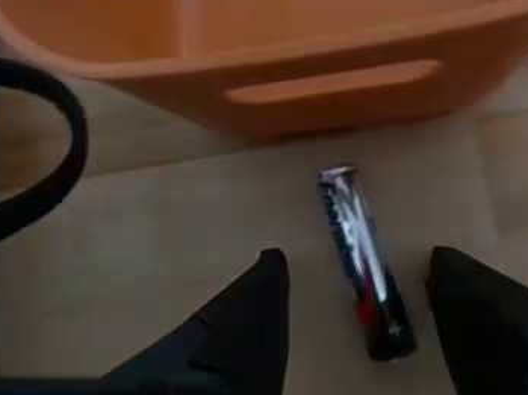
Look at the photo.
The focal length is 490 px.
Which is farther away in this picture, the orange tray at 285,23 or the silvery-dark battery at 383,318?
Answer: The orange tray.
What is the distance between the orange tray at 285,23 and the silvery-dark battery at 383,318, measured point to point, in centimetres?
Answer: 7.8 centimetres.
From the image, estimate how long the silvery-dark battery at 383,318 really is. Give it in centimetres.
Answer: 4.5 centimetres.
